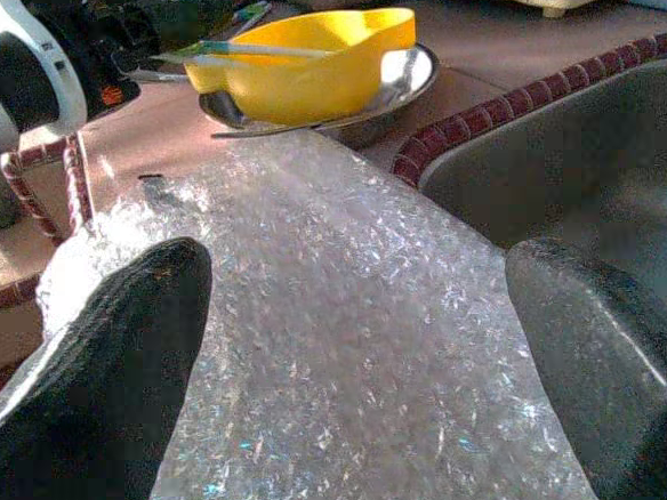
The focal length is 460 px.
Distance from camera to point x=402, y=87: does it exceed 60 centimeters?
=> nope
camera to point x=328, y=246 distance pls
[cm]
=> That's 18.3 centimeters.
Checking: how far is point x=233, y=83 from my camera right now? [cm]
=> 27.0 centimeters.
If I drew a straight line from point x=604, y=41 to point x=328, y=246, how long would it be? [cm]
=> My estimate is 32.3 centimeters.
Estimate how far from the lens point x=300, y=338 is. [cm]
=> It's about 15.3 centimeters away.
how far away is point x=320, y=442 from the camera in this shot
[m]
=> I'd say 0.125 meters.
